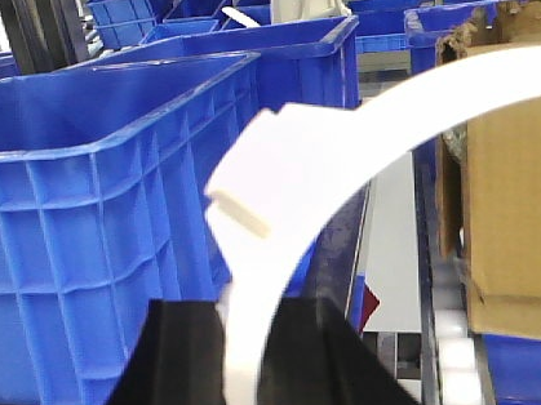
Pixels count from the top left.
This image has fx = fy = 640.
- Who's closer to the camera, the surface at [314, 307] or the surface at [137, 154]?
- the surface at [314, 307]
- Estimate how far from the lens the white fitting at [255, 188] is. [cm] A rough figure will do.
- 10 centimeters
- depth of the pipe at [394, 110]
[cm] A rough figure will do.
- 10 centimeters
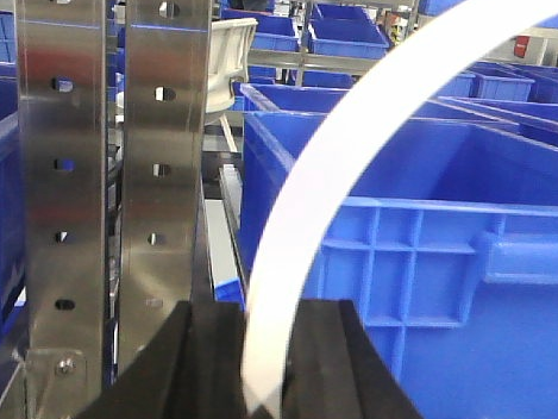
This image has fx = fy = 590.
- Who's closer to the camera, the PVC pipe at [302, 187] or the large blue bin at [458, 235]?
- the PVC pipe
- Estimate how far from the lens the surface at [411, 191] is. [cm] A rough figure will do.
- 78 centimeters
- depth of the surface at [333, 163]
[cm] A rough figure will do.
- 9 centimeters
